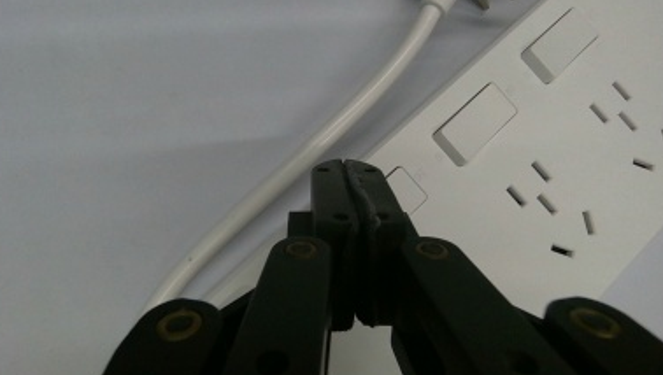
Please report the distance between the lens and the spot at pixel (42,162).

The spot at pixel (42,162) appears at a camera distance of 12.7 centimeters.

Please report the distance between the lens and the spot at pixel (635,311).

The spot at pixel (635,311) appears at a camera distance of 15.5 centimeters.

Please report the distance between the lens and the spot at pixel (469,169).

The spot at pixel (469,169) appears at a camera distance of 12.4 centimeters.

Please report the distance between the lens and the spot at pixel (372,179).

The spot at pixel (372,179) appears at a camera distance of 9.3 centimeters.

